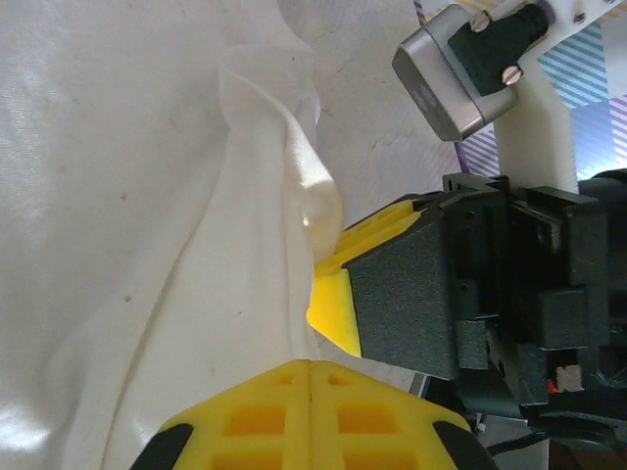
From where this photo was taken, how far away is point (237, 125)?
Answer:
188 mm.
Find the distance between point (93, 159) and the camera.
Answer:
134 mm.
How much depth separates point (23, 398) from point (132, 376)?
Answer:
26 mm.
